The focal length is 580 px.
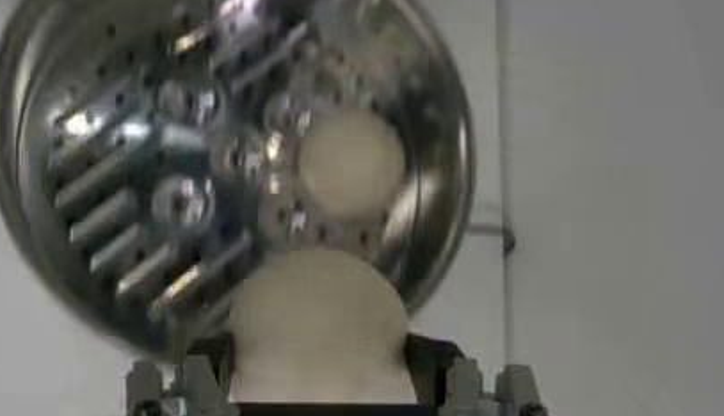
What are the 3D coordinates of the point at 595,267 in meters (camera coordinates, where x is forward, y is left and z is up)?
(0.608, -0.228, -0.059)

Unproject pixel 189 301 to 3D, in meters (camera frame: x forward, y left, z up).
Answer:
(0.370, 0.113, -0.061)

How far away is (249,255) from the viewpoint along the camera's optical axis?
391 mm

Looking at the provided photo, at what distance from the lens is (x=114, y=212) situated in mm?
364

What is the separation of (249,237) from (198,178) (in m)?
0.05

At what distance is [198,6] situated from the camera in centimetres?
40.6

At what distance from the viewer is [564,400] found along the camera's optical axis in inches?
22.39

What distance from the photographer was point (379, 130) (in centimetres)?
40.1

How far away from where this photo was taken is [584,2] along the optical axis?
676 millimetres

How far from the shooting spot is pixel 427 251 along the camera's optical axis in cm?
37.3

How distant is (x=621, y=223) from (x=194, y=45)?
1.508 ft

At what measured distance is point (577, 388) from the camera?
1.879 feet

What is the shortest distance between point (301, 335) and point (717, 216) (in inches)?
23.56

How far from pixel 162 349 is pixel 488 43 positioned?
524mm

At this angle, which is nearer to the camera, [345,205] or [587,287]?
[345,205]

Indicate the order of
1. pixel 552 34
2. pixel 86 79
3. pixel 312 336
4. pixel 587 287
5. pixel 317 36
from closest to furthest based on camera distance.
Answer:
pixel 312 336
pixel 86 79
pixel 317 36
pixel 587 287
pixel 552 34

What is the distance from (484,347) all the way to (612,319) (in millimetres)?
125

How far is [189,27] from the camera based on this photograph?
40.4cm

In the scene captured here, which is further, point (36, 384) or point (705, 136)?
point (705, 136)

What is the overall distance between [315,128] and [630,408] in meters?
0.41

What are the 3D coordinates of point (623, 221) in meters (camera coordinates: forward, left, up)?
(0.627, -0.263, -0.014)

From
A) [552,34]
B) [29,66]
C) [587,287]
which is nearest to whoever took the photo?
[29,66]

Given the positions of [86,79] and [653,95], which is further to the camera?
[653,95]
